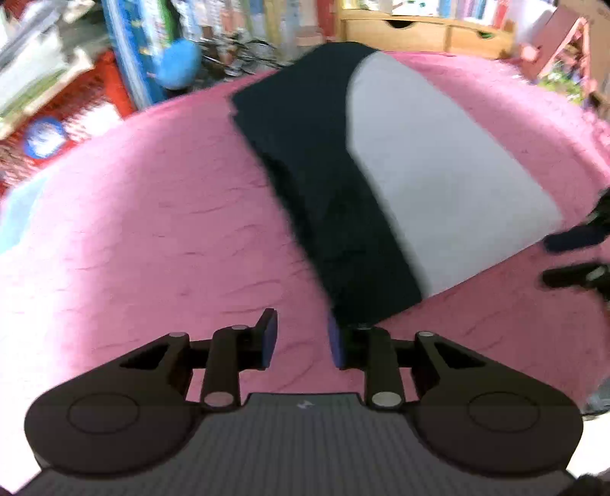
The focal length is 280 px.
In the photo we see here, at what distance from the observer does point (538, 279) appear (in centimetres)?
14.9

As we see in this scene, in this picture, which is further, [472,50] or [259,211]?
[472,50]

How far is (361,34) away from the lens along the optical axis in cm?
37.8

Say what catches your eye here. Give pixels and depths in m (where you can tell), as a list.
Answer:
- blue ball (178, 64): 0.302 m
- grey panel (438, 171)
- pink cloth (152, 228): 0.198 m

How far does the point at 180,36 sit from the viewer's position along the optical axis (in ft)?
0.98

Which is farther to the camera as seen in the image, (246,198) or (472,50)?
(472,50)

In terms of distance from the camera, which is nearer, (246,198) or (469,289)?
(469,289)

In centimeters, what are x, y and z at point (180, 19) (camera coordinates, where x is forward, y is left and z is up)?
(28.8, 18.0, 32.8)

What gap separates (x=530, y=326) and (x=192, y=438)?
18.5 centimetres

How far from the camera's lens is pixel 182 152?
0.25 meters

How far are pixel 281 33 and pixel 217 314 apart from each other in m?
0.44

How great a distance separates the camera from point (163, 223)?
0.653 ft

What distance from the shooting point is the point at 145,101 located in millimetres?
342

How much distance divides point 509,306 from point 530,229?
70mm

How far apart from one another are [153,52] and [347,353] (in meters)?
0.44

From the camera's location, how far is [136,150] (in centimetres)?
26.5

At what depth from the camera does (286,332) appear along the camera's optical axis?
149mm

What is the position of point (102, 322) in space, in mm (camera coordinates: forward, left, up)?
(157, 139, -52)
